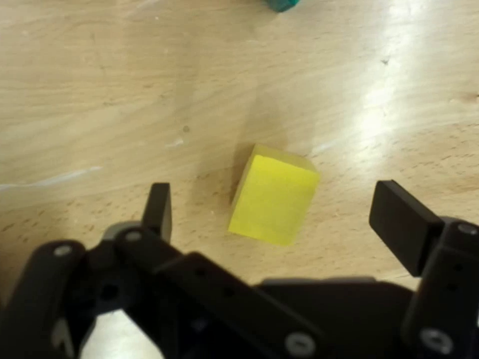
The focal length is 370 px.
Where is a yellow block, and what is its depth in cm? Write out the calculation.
Location: (281, 177)
Opposite edges: (239, 184), (306, 209)
Apparent size = √((306 − 239)² + (209 − 184)²) = 72 px
Physical size ≈ 3.6 cm
Distance = focal length × physical size / apparent size = 370 × 3.6 / 72 = 18.5 cm
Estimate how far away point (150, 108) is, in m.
0.20
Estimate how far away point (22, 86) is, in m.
0.19
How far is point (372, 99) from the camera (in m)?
0.21
